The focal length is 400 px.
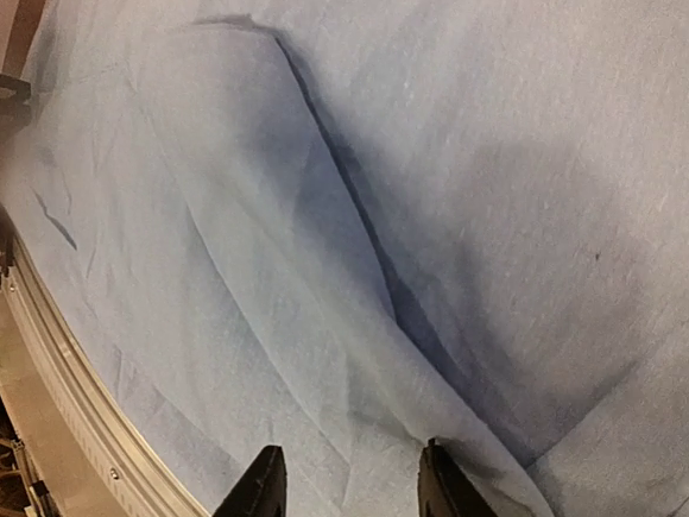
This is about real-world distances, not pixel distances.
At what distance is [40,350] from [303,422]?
13.88 inches

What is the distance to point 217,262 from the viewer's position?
142 mm

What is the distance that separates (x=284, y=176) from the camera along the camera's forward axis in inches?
4.64

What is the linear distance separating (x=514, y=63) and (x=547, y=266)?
49mm

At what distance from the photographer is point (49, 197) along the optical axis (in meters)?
0.24

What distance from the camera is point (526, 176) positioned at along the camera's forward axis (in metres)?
0.09

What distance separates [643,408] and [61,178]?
31.5 centimetres

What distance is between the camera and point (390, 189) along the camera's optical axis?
10.4 cm

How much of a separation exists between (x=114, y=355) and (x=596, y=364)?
9.07 inches

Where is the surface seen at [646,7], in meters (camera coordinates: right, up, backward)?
(0.072, 0.059, -0.064)

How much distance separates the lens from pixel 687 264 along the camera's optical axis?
6.7 centimetres

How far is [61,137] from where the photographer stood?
0.727ft

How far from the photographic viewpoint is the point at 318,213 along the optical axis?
114 mm

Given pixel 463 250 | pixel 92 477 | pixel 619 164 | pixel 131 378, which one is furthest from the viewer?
pixel 92 477

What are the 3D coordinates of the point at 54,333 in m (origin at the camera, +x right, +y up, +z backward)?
(-0.260, -0.068, -0.292)

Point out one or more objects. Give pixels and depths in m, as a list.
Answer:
- shirt [316,243]: 0.114 m

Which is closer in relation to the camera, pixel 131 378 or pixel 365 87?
pixel 365 87
